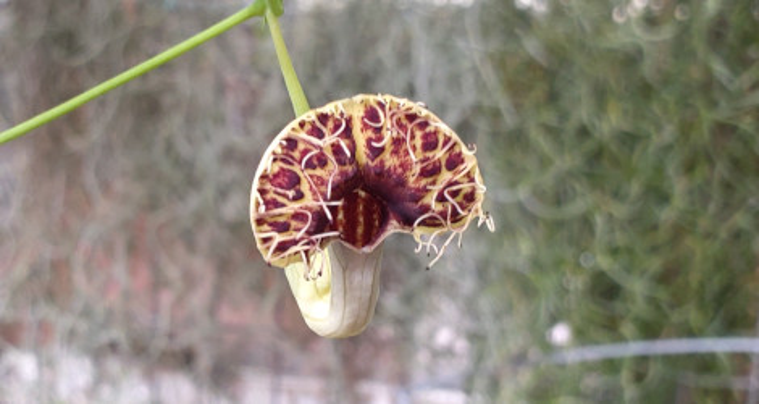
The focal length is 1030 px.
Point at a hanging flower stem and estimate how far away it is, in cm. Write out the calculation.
Position in the image: (286, 65)
Edge pixels: (268, 7), (302, 113)
Size in pixels = √((302 - 268)² + (113 - 7)²) = 111 px
Physical size ≈ 1.9 cm
Distance = focal length · physical size / size in pixels = 1030 · 1.9 / 111 = 17.6 cm
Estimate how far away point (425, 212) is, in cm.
17.9
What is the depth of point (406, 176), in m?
0.175
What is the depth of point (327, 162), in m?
0.169
